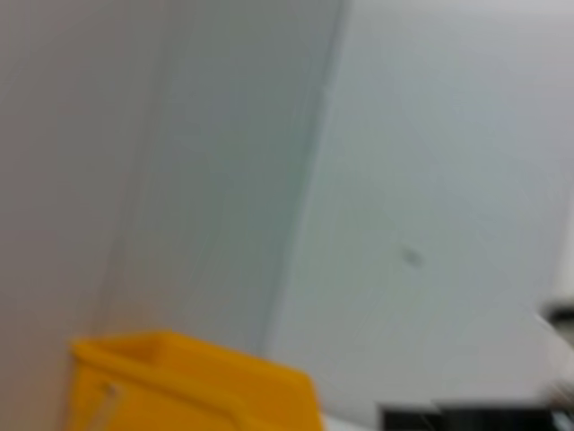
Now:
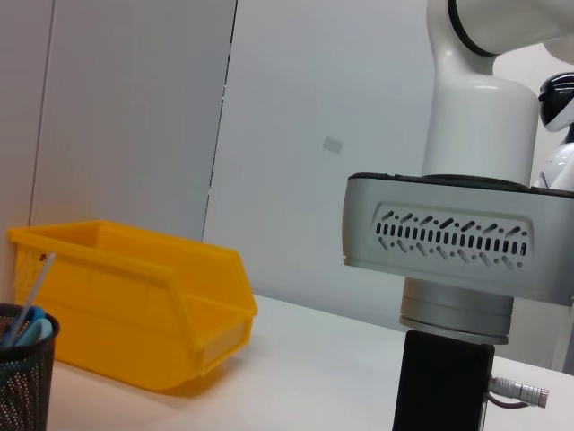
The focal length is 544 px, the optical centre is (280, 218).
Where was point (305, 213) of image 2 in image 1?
[436, 378]
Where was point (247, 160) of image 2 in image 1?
[370, 312]
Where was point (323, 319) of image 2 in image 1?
out of view
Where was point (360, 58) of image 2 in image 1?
[500, 211]
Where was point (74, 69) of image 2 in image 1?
[212, 219]
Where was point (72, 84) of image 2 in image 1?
[208, 234]
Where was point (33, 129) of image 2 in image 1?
[167, 279]
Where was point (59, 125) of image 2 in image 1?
[191, 274]
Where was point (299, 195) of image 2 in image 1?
[429, 356]
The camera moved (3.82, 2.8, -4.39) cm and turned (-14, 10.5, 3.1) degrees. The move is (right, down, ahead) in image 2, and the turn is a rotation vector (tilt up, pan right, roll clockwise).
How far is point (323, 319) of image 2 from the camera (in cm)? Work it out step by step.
In image 1: out of view, so can't triangulate
Estimated depth ≈ 81.6 cm
